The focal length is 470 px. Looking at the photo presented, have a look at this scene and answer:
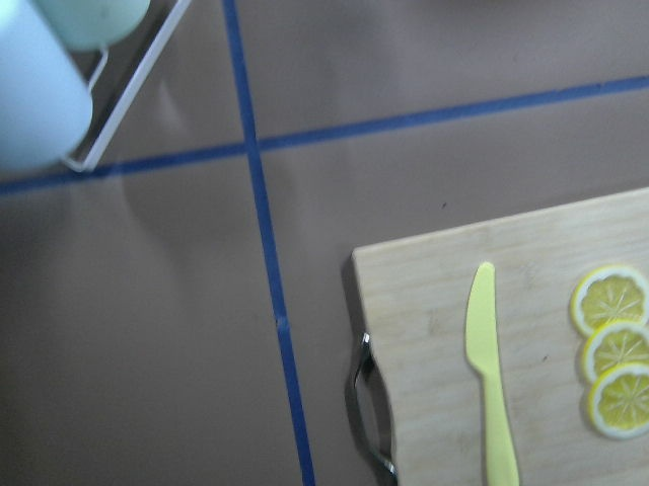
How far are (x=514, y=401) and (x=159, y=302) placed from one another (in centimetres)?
27.6

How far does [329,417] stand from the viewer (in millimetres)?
362

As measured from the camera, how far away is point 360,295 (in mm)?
347

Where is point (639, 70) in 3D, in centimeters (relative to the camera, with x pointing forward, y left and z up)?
(35.3, -23.7, 13.2)

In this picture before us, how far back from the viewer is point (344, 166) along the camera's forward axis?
0.355m

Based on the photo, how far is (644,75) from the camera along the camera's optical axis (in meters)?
0.353

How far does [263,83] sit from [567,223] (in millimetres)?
247

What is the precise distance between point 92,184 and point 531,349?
349 mm

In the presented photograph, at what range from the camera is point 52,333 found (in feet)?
1.165

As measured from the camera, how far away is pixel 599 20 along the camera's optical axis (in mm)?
351

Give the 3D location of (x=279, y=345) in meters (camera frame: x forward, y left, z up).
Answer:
(0.360, 0.035, -0.076)

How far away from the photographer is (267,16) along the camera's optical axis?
0.349m

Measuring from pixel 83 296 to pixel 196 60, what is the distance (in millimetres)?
196

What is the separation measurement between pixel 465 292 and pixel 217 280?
0.608 feet

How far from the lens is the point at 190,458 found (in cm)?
36.1

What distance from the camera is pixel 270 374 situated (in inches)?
14.18

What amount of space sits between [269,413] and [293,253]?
124mm

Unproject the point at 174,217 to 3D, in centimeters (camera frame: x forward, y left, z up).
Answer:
(35.5, 11.3, 2.2)
